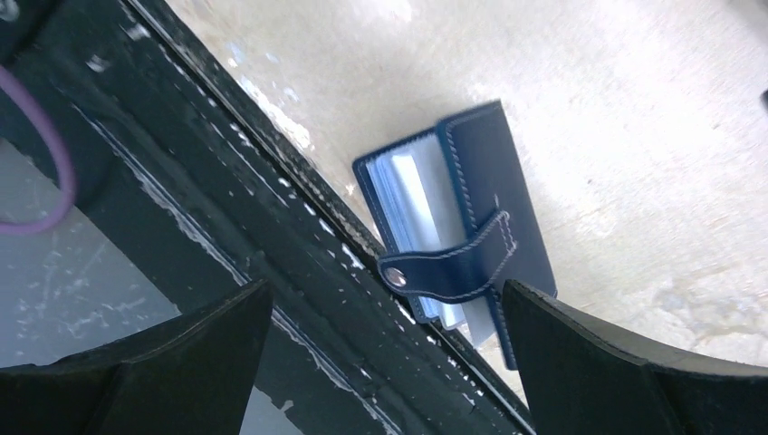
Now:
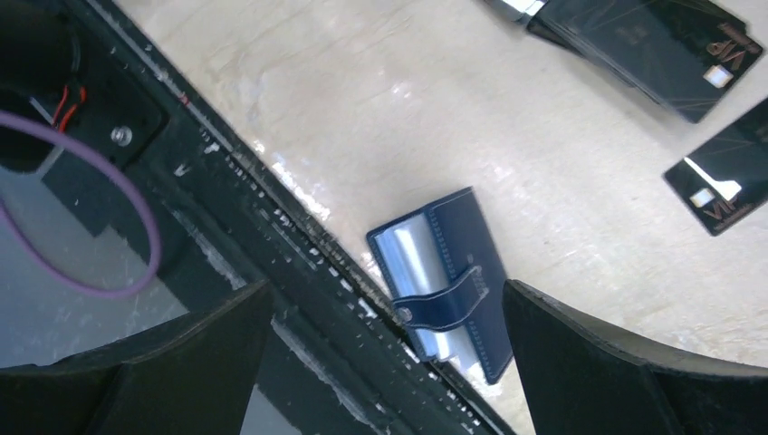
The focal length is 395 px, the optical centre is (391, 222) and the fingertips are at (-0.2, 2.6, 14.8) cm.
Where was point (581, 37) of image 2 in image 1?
out of view
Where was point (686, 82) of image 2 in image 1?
out of view
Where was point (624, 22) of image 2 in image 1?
out of view
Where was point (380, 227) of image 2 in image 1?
[373, 152]
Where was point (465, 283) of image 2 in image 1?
[490, 236]
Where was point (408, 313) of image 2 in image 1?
[405, 275]
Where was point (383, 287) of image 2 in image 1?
[374, 230]
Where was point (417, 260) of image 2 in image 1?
[422, 201]
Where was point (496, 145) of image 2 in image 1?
[537, 43]
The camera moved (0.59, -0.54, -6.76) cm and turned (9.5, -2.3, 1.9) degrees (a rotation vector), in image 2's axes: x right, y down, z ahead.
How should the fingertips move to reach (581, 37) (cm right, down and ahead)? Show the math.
Same point in image 1: out of view, so can't triangulate
Depth ≈ 23.5 cm
Right of the camera ≈ 11.5 cm
Down from the camera ≈ -11.2 cm
Offset = (right, down, depth) - fingertips = (11.5, -11.2, 23.5) - (-0.2, 2.6, 14.8) = (11.7, -13.8, 8.7) cm
Between the fingers? no
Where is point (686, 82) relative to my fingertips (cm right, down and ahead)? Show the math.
Same point in image 1: out of view, so can't triangulate
Depth ≈ 22.7 cm
Right of the camera ≈ 17.3 cm
Down from the camera ≈ -8.2 cm
Offset = (right, down, depth) - fingertips = (17.3, -8.2, 22.7) - (-0.2, 2.6, 14.8) = (17.5, -10.8, 7.9) cm
Between the fingers? no
